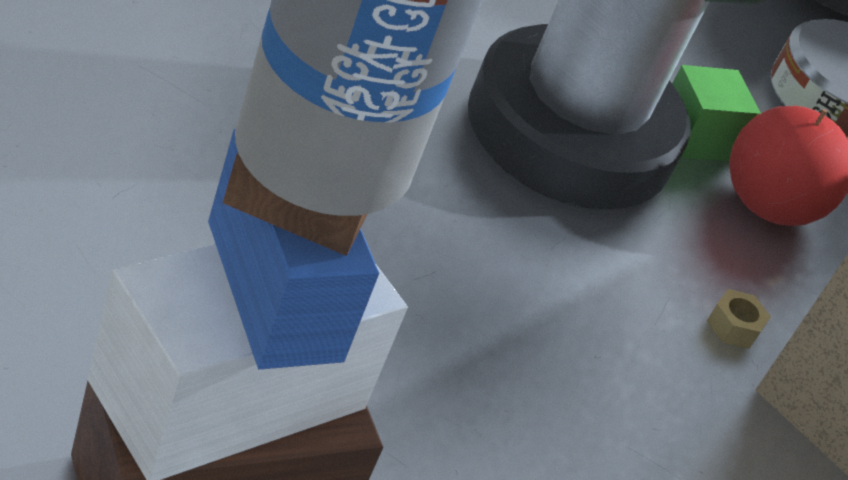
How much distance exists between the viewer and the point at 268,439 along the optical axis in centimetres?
59.2

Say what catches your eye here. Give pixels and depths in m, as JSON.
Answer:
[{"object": "block", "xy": [207, 368], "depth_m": 0.530}]

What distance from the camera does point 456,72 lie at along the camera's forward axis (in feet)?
2.924

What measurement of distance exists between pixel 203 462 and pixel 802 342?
1.031ft

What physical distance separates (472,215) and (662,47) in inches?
5.05

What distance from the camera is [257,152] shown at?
19.35 inches

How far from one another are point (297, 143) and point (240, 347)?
0.094m

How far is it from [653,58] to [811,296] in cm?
15.8

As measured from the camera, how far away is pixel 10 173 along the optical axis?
2.416 feet

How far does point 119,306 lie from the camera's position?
21.68 inches

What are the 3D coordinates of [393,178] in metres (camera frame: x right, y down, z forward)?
(-0.010, -0.019, 0.494)

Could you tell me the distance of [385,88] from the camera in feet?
1.510

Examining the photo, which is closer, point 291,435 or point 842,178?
point 291,435

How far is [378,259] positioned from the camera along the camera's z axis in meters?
0.767

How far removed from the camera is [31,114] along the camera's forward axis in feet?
2.520

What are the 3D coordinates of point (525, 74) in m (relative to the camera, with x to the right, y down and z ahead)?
(0.055, -0.089, 0.849)

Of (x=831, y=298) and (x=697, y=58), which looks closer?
(x=831, y=298)

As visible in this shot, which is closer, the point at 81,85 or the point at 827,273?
the point at 81,85
